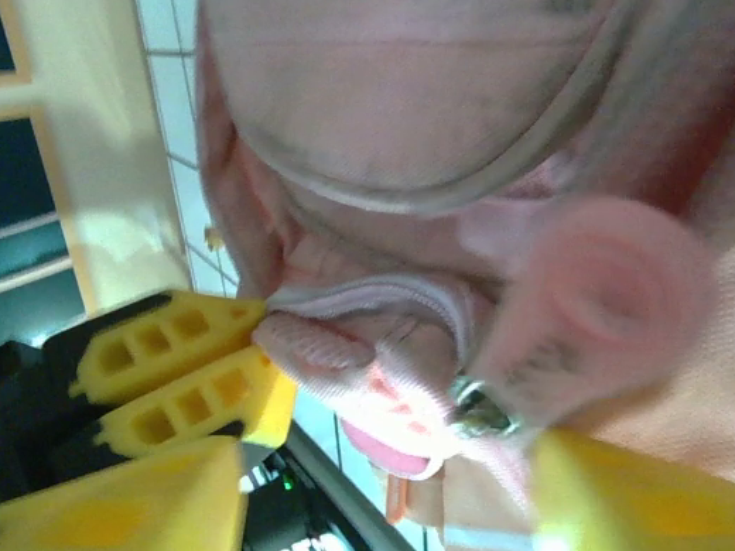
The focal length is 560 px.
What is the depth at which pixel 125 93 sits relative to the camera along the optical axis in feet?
1.974

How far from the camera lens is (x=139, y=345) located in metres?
0.171

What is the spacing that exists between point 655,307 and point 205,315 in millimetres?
132

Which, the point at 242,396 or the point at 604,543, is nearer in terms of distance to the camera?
the point at 604,543

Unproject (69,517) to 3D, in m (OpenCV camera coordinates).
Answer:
(-0.037, 0.030, 0.069)

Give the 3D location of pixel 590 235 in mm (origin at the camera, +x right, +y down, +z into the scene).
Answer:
(40, -7, 99)

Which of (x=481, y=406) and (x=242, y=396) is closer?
(x=481, y=406)

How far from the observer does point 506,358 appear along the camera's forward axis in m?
0.108

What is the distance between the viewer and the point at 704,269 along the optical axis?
91 millimetres

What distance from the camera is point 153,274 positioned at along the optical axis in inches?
27.21

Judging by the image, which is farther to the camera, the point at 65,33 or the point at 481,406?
the point at 65,33

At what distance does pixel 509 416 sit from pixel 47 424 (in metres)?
0.126

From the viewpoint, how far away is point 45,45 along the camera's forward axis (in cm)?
54.8

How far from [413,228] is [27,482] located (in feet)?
0.403

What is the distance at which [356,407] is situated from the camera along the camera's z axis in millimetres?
143

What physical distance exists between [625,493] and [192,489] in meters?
0.054

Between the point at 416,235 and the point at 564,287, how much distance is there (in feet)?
0.192

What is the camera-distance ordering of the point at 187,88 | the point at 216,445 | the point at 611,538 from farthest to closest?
the point at 187,88
the point at 216,445
the point at 611,538

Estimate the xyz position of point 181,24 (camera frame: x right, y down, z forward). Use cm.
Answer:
(-14.8, -20.1, 43.8)

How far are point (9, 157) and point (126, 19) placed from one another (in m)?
0.186

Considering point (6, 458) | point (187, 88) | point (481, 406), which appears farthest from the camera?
point (187, 88)

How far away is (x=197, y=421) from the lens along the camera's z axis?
0.534ft

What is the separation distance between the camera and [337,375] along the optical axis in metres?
0.144
